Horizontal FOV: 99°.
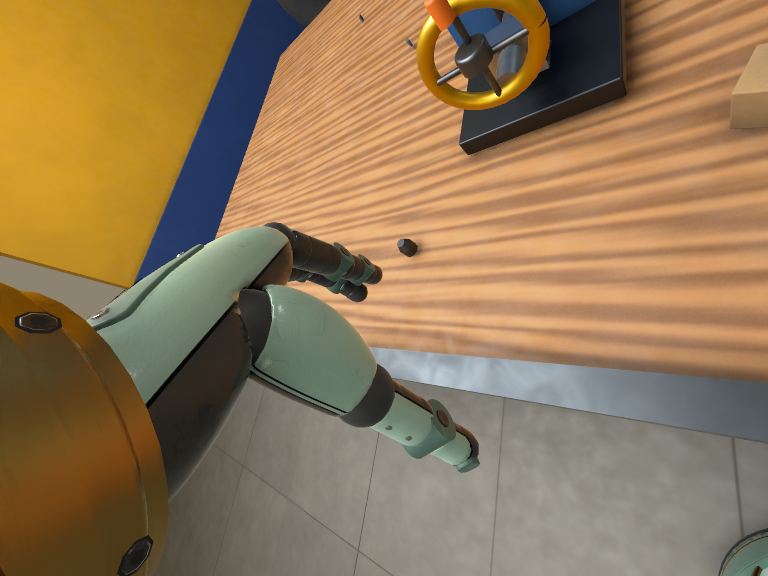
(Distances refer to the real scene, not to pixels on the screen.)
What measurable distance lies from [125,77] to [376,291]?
2620 millimetres

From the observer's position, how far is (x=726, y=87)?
0.34 metres

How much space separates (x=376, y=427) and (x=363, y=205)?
0.67m

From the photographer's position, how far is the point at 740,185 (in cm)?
31.0

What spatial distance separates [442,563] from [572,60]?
1523 mm

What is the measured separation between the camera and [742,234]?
0.977 feet

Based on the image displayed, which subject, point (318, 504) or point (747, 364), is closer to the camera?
point (747, 364)

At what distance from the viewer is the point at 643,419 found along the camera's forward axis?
0.27 meters

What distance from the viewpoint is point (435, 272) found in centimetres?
52.7

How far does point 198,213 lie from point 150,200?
0.28 meters

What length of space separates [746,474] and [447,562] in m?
0.94

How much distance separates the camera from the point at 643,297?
33.2 cm

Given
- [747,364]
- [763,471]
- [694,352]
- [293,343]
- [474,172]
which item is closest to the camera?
[293,343]

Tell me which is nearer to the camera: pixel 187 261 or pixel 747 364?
pixel 187 261

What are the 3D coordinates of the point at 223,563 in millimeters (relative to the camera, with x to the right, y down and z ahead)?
(-1013, 1739, 2076)

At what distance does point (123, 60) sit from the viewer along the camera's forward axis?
2.12 m

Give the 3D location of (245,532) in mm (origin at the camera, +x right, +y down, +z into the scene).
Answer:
(-855, 1509, 2030)

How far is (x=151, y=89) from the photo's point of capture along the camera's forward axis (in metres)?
2.22

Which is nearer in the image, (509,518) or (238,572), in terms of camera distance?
(509,518)

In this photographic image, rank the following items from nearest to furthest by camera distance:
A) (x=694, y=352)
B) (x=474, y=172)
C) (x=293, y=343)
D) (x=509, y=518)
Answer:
(x=293, y=343) < (x=694, y=352) < (x=474, y=172) < (x=509, y=518)

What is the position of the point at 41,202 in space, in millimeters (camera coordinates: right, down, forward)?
(-1884, -470, 1809)

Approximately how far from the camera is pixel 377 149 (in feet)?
2.52

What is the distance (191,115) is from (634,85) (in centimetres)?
280.1
